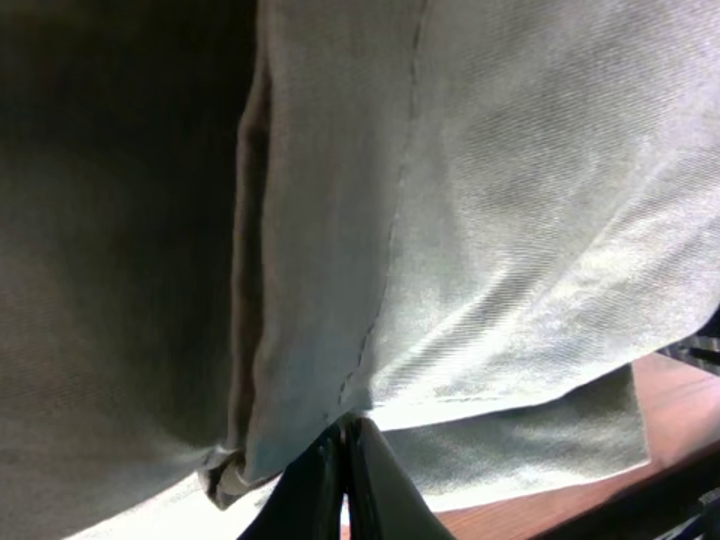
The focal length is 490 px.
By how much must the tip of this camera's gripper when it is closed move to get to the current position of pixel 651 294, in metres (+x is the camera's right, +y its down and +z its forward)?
(0.062, -0.029, 0.003)

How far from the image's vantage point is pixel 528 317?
0.096m

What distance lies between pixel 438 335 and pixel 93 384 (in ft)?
0.193

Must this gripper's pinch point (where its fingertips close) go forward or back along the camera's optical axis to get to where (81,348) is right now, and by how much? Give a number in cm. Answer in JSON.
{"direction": "back", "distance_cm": 2.4}

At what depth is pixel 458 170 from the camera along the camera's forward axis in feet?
0.256

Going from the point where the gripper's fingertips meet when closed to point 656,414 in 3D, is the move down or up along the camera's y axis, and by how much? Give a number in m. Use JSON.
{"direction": "down", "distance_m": 0.043}

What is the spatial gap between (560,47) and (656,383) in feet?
0.704

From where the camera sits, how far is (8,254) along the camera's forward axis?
6.1 cm

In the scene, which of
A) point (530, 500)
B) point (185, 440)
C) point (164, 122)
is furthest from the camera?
point (530, 500)

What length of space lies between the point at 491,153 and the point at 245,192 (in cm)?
3.9

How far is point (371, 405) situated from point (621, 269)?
0.055 metres

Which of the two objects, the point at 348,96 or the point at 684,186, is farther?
the point at 684,186

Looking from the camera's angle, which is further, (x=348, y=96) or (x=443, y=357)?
(x=443, y=357)

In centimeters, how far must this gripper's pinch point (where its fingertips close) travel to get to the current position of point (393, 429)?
1.8

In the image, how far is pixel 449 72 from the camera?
69 millimetres

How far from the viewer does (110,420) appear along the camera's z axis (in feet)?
0.259

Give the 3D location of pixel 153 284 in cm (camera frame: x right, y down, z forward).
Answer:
(-3.1, 0.2, 7.2)

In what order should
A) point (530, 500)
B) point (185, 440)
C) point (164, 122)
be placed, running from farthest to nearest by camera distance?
point (530, 500) → point (185, 440) → point (164, 122)

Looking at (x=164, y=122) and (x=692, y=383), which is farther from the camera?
(x=692, y=383)

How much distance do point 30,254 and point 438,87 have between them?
0.060m

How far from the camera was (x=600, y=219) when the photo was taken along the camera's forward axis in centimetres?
8.9

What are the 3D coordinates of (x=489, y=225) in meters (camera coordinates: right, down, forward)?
(0.022, -0.007, 0.083)

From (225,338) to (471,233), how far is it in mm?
45

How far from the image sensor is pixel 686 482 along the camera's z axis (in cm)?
35.9

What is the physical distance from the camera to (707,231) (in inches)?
3.71

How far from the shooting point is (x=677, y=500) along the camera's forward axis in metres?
0.347

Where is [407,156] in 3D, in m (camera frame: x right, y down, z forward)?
(0.007, -0.018, 0.076)
